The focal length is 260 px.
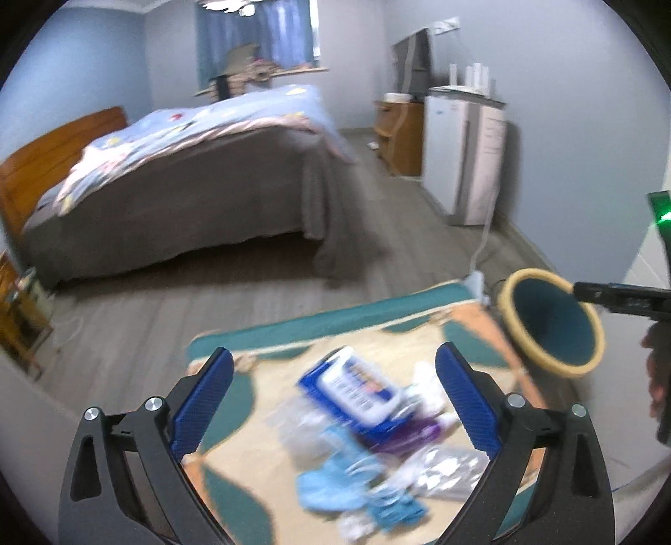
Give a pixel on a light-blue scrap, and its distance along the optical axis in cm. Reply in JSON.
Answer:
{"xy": [331, 486], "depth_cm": 19.9}

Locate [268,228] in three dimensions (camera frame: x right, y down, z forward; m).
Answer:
(-0.215, -0.155, 0.792)

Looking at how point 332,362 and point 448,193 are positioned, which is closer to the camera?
point 332,362

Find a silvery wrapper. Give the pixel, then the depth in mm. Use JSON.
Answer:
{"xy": [449, 472], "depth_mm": 226}

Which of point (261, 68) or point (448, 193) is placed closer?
point (448, 193)

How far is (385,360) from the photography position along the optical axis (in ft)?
1.20

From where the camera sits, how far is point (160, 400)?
64 millimetres

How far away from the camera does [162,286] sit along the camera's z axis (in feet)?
2.88

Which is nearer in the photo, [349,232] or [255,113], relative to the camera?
[255,113]

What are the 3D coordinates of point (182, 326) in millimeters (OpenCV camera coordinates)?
(-502, 161, 726)

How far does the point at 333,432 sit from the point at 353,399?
50 mm

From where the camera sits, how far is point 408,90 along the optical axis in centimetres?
119.7

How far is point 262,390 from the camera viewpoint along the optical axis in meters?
0.34

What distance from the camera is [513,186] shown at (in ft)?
2.94

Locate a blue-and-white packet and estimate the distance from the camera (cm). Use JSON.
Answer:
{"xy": [350, 388], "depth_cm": 29.4}

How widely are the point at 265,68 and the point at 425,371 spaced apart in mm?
3402

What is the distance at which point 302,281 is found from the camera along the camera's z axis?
0.86 meters

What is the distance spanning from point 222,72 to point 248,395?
3622 millimetres

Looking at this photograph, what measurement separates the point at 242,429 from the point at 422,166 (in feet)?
5.51

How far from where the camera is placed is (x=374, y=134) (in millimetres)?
2710

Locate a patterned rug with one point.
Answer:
(235, 390)
